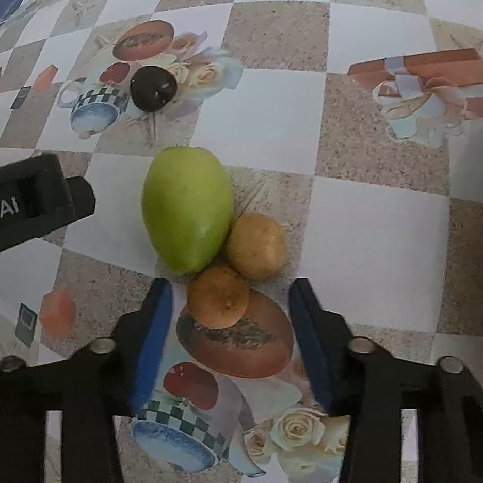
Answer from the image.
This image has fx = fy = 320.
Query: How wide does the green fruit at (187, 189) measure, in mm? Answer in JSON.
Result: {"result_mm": 36}
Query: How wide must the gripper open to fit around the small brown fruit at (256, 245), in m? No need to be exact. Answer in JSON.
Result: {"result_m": 0.02}
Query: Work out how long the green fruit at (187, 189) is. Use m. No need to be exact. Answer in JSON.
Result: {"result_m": 0.05}
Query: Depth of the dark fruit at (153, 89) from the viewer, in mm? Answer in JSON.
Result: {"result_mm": 162}
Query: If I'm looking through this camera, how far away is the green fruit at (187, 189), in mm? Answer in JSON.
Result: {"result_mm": 118}
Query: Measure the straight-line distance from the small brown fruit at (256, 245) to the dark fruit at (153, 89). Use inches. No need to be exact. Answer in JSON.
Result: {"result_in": 4}
